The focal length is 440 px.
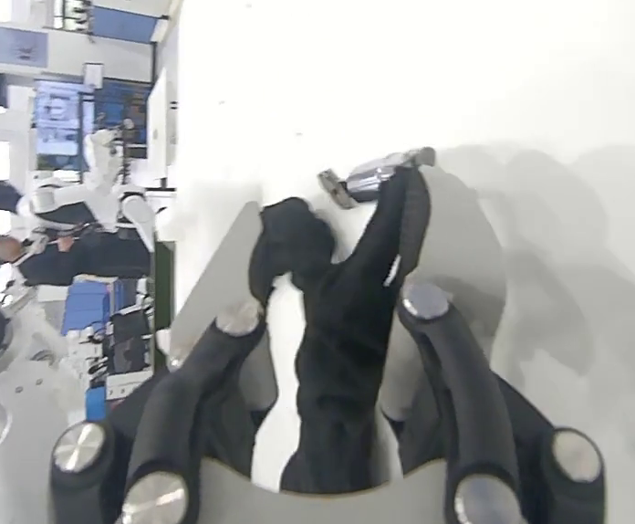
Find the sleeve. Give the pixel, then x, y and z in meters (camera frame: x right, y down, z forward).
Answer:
(340, 344), at (0.007, 0.022, 0.123)

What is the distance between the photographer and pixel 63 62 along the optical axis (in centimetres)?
495.6

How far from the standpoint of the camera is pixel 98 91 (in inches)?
194.60

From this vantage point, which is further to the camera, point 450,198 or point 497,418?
point 450,198

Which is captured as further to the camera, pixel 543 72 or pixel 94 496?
pixel 543 72

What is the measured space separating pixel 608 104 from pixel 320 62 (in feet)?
0.577

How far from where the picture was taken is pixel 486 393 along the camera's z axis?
0.072 meters

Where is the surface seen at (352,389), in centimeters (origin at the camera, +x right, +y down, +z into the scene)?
(1.0, 3.4, 12.3)

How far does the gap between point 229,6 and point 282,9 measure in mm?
153

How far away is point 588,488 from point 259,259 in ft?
0.258

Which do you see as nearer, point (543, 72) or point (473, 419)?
point (473, 419)

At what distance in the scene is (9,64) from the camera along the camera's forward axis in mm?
4801

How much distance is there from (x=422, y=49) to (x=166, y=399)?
0.158 m

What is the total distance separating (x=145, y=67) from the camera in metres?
5.362

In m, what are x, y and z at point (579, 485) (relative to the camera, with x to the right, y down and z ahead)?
(0.038, 0.032, 0.064)

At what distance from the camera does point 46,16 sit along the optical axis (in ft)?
16.061

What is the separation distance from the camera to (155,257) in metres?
1.045

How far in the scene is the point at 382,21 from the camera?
190 mm
